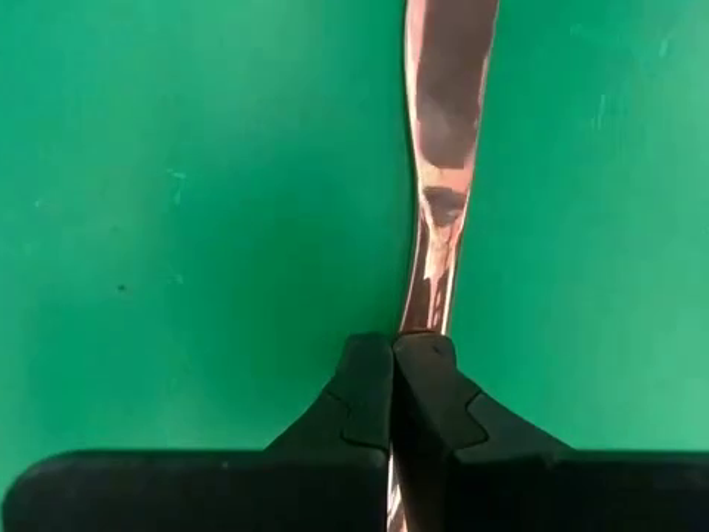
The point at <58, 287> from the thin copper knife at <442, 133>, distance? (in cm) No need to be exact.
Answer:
8 cm.
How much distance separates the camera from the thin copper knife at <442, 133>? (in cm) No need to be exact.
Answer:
10 cm.
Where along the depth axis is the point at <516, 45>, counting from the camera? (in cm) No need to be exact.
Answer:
9 cm.
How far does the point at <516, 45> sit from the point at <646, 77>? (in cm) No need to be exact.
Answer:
3 cm.
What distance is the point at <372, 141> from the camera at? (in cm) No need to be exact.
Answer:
9 cm.
